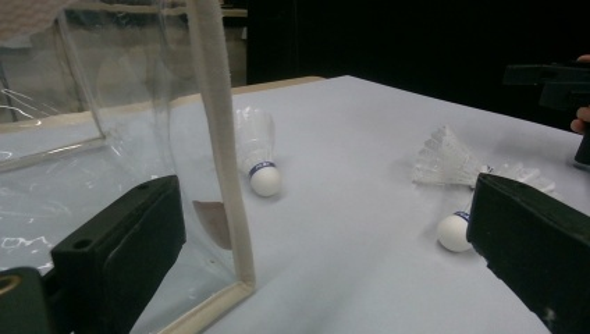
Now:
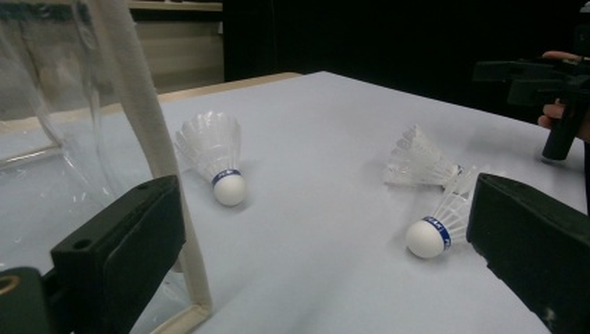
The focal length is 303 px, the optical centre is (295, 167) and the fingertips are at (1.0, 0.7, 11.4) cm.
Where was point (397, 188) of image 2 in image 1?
[425, 186]
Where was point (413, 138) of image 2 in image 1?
[443, 137]
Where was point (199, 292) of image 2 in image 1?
[245, 269]
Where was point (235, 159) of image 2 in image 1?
[271, 152]
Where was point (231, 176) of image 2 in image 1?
[268, 167]
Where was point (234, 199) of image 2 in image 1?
[269, 190]
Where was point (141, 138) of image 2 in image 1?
[212, 130]
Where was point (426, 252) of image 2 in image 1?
[457, 246]
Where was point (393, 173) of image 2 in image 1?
[421, 172]
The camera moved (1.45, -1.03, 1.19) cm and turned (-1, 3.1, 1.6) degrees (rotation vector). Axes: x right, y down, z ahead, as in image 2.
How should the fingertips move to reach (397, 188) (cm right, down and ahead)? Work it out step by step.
In image 1: (425, 186)
Lens distortion: small
Without the rotation = (425, 186) rotated by (1, -3.1, -1.6) degrees = (406, 177)
Disparity in y = 177 − 188 = -11 px
Pixels from centre = 177 − 167 = 10 px
Depth = (focal length × move down − pixels from centre × move ahead) / disparity = (303 × (-1.03) − 10 × 1.19) / (-11) = (-312.09 − 11.9) / (-11) = -323.99 / (-11) = 29.5 cm
Right of the camera = (x − centre x) × depth / focal length = (397 − 295) × 29.5 / 303 = 9.9 cm
Down from the camera = (y − centre y) × depth / focal length = (188 − 167) × 29.5 / 303 = 2.0 cm
From the fingertips = (right, down, depth) − fingertips = (9.9, 2.0, 29.5) − (1.0, 0.7, 11.4) = (8.9, 1.3, 18.1) cm
Would the fingertips close on that exact spot? no
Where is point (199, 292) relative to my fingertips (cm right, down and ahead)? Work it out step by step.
In image 1: (245, 269)
Lens distortion: small
Without the rotation = (245, 269) rotated by (1, -3.1, -1.6) degrees = (231, 266)
Disparity in x = 231 − 199 = 32 px
Pixels from centre = 231 − 295 = -64 px
Depth = (focal length × move right − pixels from centre × move ahead) / disparity = (303 × 1.45 − (-64) × 1.19) / 32 = (439.35 − (-76.16)) / 32 = 515.51 / 32 = 16.1 cm
Right of the camera = (x − centre x) × depth / focal length = (199 − 295) × 16.1 / 303 = -5.1 cm
Down from the camera = (y − centre y) × depth / focal length = (292 − 167) × 16.1 / 303 = 6.6 cm
From the fingertips = (right, down, depth) − fingertips = (-5.1, 6.6, 16.1) − (1.0, 0.7, 11.4) = (-6.1, 5.9, 4.7) cm
Would the fingertips close on that exact spot? no
